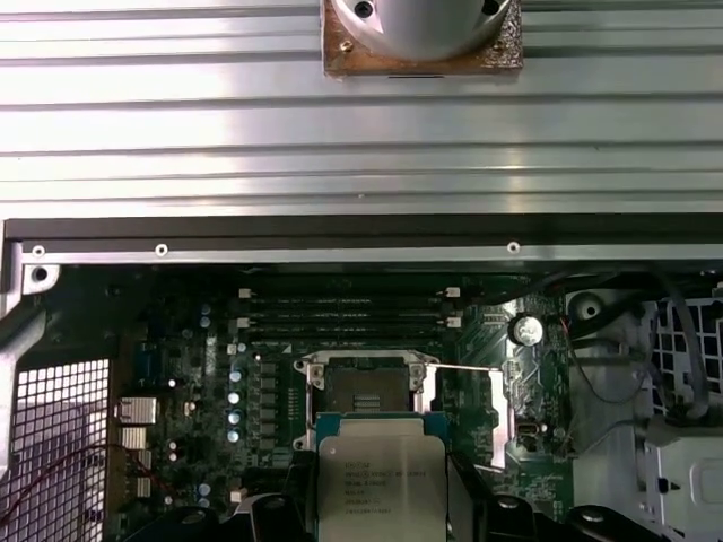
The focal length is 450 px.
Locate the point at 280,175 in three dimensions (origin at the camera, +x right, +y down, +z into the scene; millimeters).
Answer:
(-64, -80, 353)

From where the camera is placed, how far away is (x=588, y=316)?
33.3cm

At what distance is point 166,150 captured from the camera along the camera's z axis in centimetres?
35.4

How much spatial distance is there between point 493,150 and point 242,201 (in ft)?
0.663

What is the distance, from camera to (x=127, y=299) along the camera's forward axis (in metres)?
0.256

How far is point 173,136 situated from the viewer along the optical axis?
1.164 ft

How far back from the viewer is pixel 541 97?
0.356 m

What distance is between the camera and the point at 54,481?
0.787ft

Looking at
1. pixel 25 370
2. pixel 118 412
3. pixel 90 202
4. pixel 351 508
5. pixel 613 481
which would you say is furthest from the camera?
pixel 90 202

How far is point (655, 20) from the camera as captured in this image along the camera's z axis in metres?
0.357

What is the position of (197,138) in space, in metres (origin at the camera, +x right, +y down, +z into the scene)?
(-0.132, -0.110, 0.355)

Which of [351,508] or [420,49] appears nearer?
[351,508]

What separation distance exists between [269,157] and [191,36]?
11.9 centimetres

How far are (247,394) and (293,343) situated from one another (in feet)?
0.155

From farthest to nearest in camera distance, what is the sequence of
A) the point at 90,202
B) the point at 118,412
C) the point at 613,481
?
the point at 90,202
the point at 613,481
the point at 118,412

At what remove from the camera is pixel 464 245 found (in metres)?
0.173

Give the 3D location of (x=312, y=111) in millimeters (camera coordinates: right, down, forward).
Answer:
(-40, -133, 358)

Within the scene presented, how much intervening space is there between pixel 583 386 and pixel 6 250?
35.3 centimetres

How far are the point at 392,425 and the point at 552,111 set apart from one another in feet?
1.020

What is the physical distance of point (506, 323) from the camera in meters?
0.318

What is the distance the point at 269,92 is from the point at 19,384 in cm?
26.4

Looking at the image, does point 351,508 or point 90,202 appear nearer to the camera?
point 351,508

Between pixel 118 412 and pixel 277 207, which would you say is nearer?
pixel 118 412
